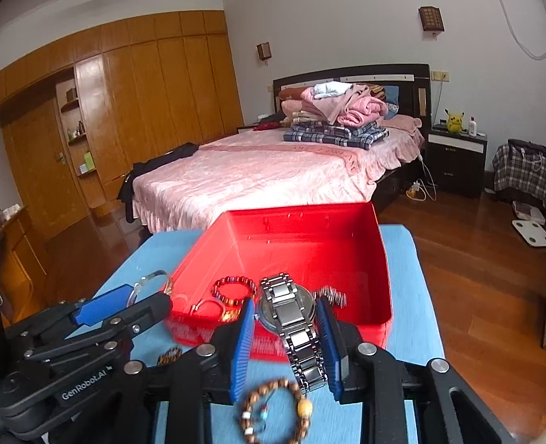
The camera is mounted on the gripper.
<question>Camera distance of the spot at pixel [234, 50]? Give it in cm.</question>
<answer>Around 310.8 centimeters.</answer>
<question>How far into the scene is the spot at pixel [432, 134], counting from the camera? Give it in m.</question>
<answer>It's 1.478 meters away.</answer>
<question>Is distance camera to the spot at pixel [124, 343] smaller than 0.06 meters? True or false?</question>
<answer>false</answer>
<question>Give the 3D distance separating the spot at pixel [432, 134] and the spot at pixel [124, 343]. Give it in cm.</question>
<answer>200.5 centimeters</answer>
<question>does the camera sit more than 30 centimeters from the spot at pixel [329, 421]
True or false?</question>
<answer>false</answer>
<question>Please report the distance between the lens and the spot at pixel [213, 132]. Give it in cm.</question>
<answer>It's roughly 343.9 centimeters from the lens.</answer>
